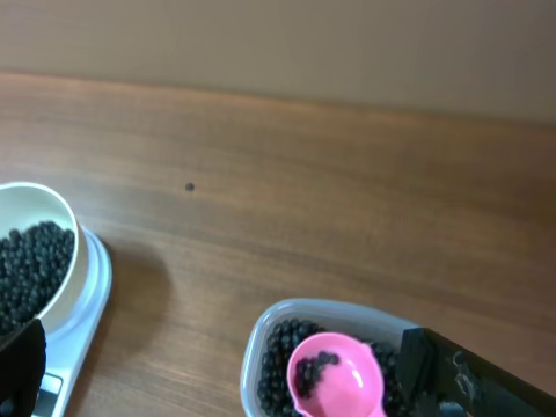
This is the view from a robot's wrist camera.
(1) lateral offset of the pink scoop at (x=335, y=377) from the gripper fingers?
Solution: It comes to 3.6 in right.
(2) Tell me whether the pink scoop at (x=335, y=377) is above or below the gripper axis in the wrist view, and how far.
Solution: Target offset 7.8 in down.
